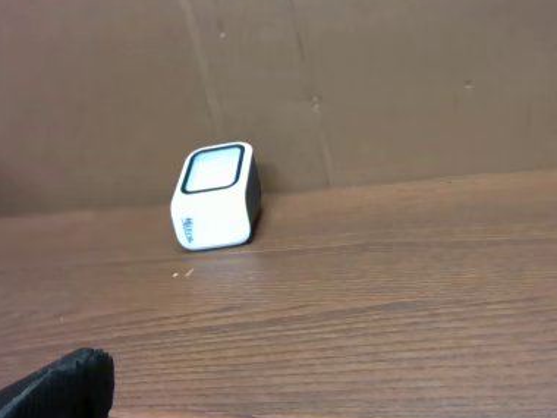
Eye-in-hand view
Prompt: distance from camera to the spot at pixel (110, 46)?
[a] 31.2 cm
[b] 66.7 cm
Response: [b] 66.7 cm

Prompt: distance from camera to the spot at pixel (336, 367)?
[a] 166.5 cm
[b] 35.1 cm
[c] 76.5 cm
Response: [b] 35.1 cm

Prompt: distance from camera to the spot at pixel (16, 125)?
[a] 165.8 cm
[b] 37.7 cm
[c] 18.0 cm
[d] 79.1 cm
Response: [d] 79.1 cm

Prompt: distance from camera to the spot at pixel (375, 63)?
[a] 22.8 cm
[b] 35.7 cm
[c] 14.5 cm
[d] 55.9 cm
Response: [d] 55.9 cm

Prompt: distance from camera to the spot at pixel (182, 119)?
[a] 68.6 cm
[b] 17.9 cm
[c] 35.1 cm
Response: [a] 68.6 cm

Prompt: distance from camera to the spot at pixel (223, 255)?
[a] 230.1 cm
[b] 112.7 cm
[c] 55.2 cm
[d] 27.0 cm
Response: [c] 55.2 cm

